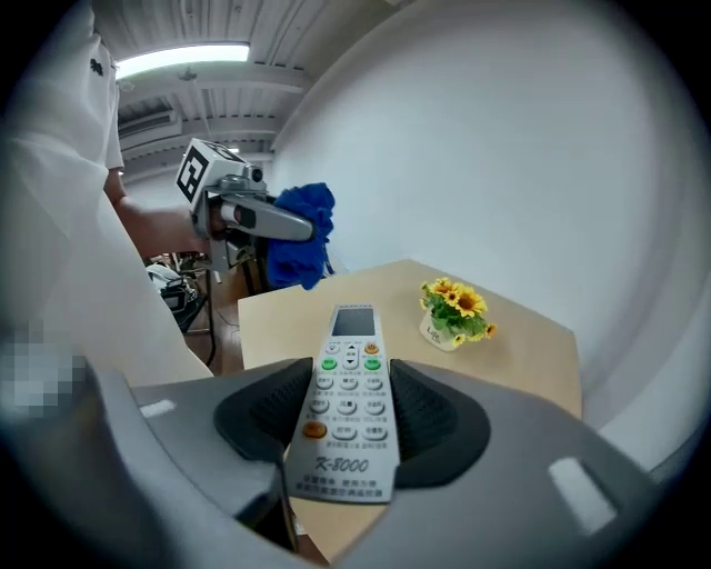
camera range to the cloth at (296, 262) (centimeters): 17.3
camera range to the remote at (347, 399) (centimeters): 8.0
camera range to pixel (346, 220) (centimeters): 149.7
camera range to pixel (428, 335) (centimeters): 41.1
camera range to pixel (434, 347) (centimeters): 39.6
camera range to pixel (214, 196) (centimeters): 13.9
